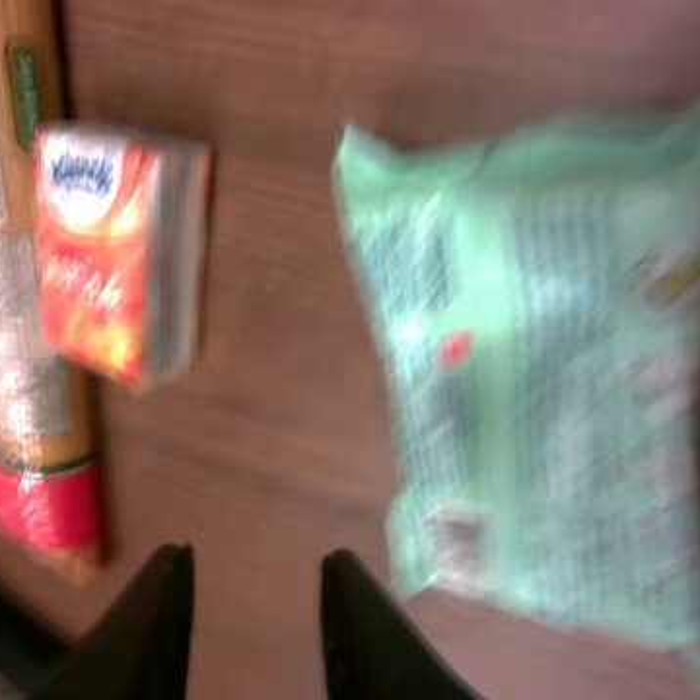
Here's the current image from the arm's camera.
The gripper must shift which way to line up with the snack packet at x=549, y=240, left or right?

Aligning the TCP with the snack packet at x=549, y=240 requires a shift to the right.

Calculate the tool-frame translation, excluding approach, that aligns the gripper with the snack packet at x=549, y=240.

In the gripper's own frame, pointing the fingers straight at the snack packet at x=549, y=240 calls for a shift of 57 millimeters to the right and 39 millimeters up.

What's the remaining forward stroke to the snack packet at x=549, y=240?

To be level with the snack packet at x=549, y=240, the gripper must still advance 51 millimeters.

